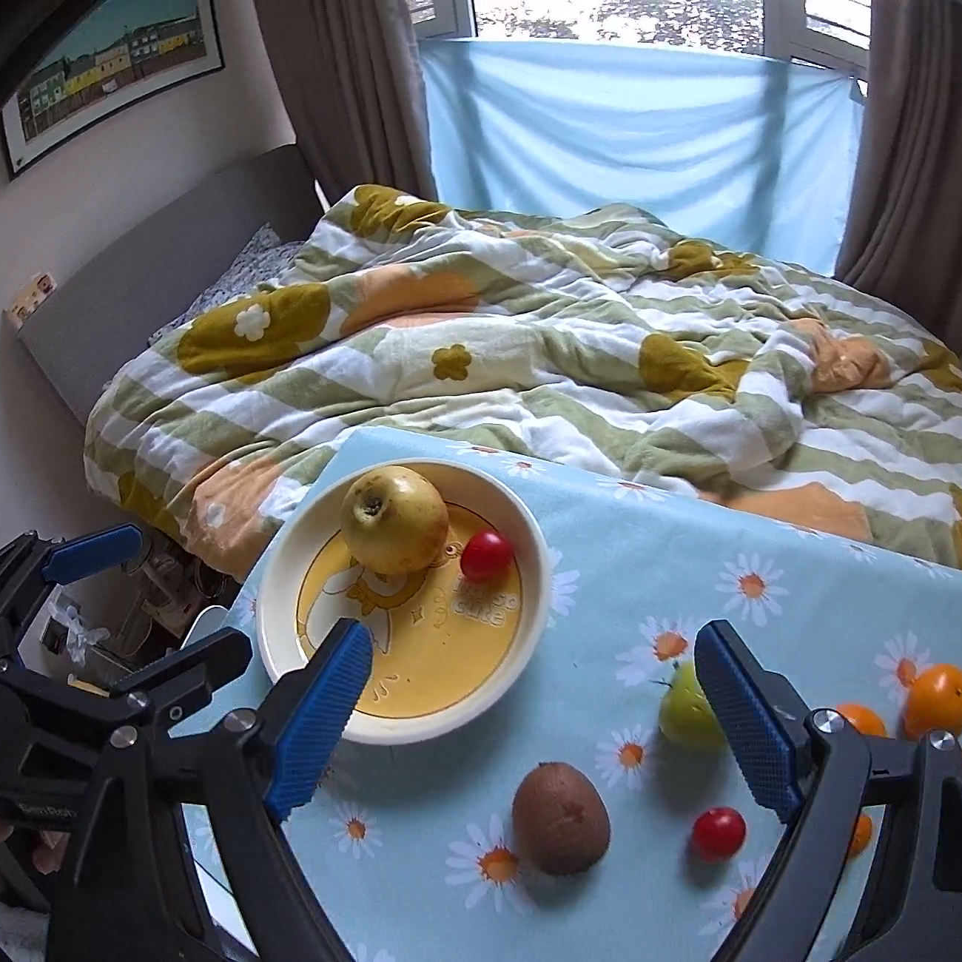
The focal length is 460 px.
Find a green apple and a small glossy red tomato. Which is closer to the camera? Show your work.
Green apple: at (686, 716), depth ≈ 20.3 cm
Small glossy red tomato: at (485, 559), depth ≈ 28.4 cm
Depths: 20.3 < 28.4
Closer: green apple
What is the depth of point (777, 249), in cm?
109.8
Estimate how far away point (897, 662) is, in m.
0.234
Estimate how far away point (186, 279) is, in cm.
85.3
